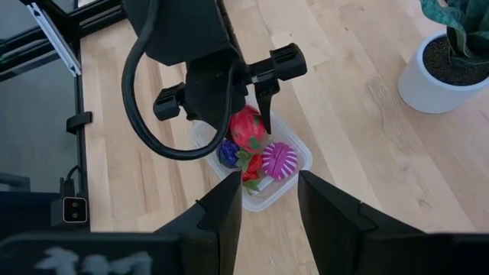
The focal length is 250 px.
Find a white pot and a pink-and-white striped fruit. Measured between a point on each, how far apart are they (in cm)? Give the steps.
White pot: at (433, 96), depth ≈ 33.6 cm
Pink-and-white striped fruit: at (279, 153), depth ≈ 35.7 cm
Difference across the image ≈ 22.5 cm
Depth difference = 35.7 − 33.6 = 2.1 cm
Total distance = √(difference across the image² + depth difference²) = √(22.5² + 2.1²) = 22.6 cm
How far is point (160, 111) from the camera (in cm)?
28.3
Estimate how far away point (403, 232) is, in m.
0.056
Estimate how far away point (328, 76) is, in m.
0.429
